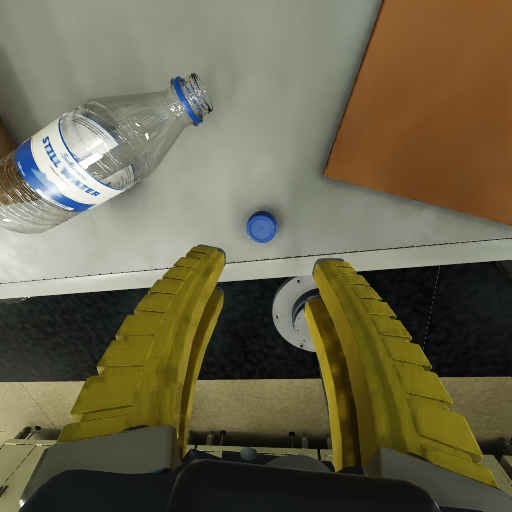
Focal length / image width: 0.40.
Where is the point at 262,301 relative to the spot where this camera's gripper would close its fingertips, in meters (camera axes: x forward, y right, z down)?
(1.081, 0.029, 0.233)

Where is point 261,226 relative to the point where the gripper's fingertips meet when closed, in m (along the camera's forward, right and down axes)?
(0.074, -0.002, -0.049)

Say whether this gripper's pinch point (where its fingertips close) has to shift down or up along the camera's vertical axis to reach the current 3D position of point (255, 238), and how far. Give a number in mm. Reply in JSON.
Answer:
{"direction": "up", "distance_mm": 37}

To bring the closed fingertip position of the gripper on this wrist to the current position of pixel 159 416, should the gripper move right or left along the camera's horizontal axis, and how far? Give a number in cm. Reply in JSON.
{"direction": "left", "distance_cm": 3.1}

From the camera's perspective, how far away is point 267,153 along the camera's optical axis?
0.671 ft

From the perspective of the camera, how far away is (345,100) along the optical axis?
18.3 centimetres

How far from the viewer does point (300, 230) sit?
0.756 feet

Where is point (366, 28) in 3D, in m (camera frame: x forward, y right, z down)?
(0.164, 0.082, -0.169)

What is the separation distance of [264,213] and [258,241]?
0.094 ft

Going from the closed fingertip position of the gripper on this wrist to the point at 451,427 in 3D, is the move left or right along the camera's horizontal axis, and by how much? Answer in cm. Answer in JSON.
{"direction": "right", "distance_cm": 4.2}

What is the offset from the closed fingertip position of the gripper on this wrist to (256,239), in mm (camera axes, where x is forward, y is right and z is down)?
(80, -7, -36)

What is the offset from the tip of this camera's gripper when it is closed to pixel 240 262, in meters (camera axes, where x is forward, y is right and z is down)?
(0.107, -0.025, -0.012)

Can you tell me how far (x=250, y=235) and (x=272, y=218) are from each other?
0.028 m

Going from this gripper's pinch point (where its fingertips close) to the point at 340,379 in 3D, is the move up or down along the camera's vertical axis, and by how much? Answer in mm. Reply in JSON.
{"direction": "down", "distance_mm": 36}

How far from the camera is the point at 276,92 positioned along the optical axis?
0.608 feet

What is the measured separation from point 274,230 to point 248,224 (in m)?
0.026

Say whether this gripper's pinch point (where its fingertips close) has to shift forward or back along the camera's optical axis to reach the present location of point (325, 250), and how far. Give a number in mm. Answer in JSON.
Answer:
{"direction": "forward", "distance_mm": 91}

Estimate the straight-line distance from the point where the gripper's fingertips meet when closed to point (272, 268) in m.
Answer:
0.109

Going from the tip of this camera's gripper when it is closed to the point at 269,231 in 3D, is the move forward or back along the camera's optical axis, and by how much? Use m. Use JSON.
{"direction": "forward", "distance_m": 0.075}

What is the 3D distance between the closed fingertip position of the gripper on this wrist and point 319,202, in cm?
11.6
